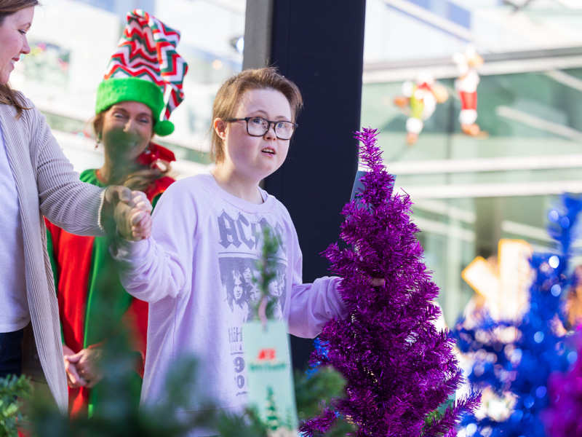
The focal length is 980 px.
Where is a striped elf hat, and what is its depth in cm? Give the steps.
Pixel: (145, 71)
Edge pixels: (143, 11), (156, 133)
Span in the image = √((156 - 143)² + (133 - 11)²) = 123 px
Actual span ≈ 32.8 cm
Depth = focal length · actual span / span in the image = 980 · 32.8 / 123 = 261.3 cm
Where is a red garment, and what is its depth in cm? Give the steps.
Pixel: (84, 281)
Edge pixels: (84, 414), (95, 172)
Span in the image = √((95 - 84)² + (414 - 172)²) = 242 px
Actual span ≈ 58.1 cm
Depth = focal length · actual span / span in the image = 980 · 58.1 / 242 = 235.3 cm
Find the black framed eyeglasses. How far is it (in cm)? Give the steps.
Pixel: (265, 126)
Edge pixels: (226, 120), (294, 131)
Span in the image = √((294 - 226)² + (131 - 120)²) = 69 px
Actual span ≈ 14.0 cm
Depth = focal length · actual span / span in the image = 980 · 14.0 / 69 = 198.8 cm
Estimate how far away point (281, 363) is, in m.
1.326
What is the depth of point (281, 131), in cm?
202.4
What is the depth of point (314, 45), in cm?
228.3
